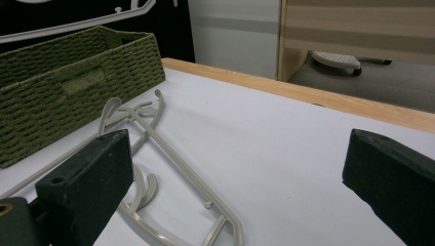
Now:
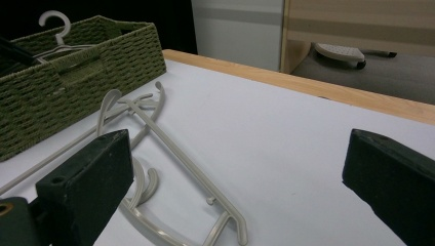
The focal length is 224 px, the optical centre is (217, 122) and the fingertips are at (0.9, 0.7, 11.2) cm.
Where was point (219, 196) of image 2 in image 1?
[216, 200]
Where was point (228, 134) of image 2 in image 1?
[225, 141]
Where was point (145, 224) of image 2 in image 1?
[144, 228]
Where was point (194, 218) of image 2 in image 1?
[192, 222]
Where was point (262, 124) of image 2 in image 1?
[258, 131]
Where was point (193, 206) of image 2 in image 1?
[191, 210]
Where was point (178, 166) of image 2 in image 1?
[176, 172]
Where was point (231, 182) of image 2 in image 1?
[228, 187]
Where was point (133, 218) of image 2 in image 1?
[133, 223]
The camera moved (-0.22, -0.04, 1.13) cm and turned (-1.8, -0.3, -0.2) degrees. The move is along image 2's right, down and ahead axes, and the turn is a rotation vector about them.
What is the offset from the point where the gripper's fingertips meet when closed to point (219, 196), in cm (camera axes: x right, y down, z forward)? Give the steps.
Same point in image 1: (216, 200)
Lens distortion: small
Corrected for the turn = (216, 200) rotated by (1.8, 0.3, 0.2) degrees = (217, 192)
Disparity in y = 192 - 196 = -4 px, too small to triangulate
Depth: about 27.2 cm
Right of the camera = (x - centre x) * depth / focal length = (219 - 217) * 27.2 / 224 = 0.2 cm
Down from the camera = (y - centre y) * depth / focal length = (196 - 122) * 27.2 / 224 = 9.0 cm
From the fingertips = (right, down, depth) - fingertips = (0.2, 9.0, 27.2) - (0.9, 0.7, 11.2) = (-0.7, 8.3, 16.0) cm
If I closed now, would that point be between the fingertips? no
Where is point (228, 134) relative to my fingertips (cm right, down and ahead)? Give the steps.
Same point in image 1: (225, 141)
Lens distortion: small
Corrected for the turn = (225, 141) rotated by (1.8, 0.3, 0.2) degrees = (226, 134)
Disparity in x = 226 - 228 = -2 px, too small to triangulate
Depth: about 36.3 cm
Right of the camera = (x - centre x) * depth / focal length = (228 - 217) * 36.3 / 224 = 1.8 cm
Down from the camera = (y - centre y) * depth / focal length = (134 - 122) * 36.3 / 224 = 1.9 cm
From the fingertips = (right, down, depth) - fingertips = (1.8, 1.9, 36.3) - (0.9, 0.7, 11.2) = (0.9, 1.2, 25.1) cm
If I closed now, would that point be between the fingertips? no
